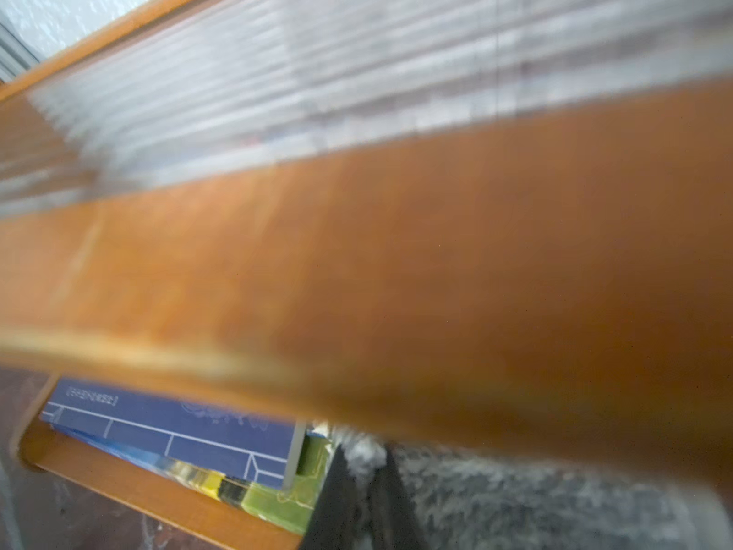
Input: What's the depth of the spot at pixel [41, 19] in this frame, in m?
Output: ~0.384 meters
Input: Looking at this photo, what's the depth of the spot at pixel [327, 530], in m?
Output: ~0.060 meters
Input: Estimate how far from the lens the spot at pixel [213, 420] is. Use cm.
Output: ~14.7 centimeters
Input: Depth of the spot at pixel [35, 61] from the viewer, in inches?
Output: ~16.9 inches
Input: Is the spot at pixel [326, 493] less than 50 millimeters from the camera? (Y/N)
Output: N
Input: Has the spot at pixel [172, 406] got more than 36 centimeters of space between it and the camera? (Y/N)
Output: N
